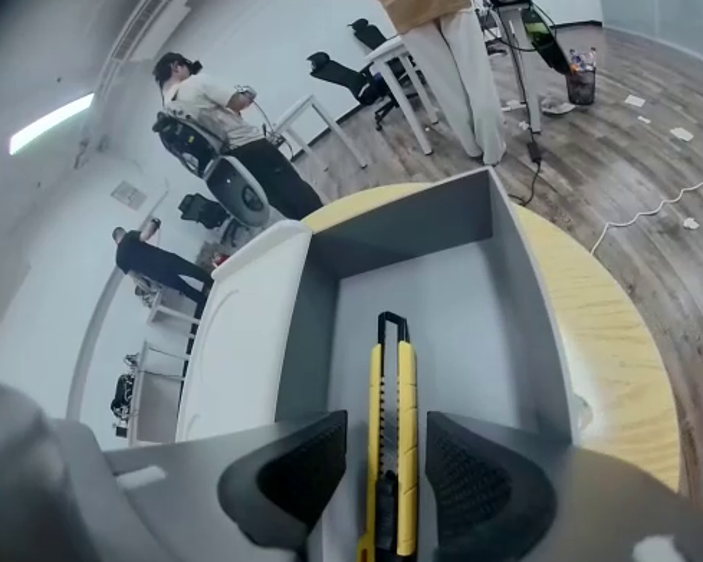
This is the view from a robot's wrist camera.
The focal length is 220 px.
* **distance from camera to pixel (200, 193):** 11 ft
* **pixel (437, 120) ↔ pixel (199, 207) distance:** 10 ft
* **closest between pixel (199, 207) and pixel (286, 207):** Pixel (286, 207)
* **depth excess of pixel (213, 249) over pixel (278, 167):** 7 ft
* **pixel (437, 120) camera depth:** 5 ft
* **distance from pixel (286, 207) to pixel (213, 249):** 9 ft
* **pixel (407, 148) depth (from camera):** 5 ft
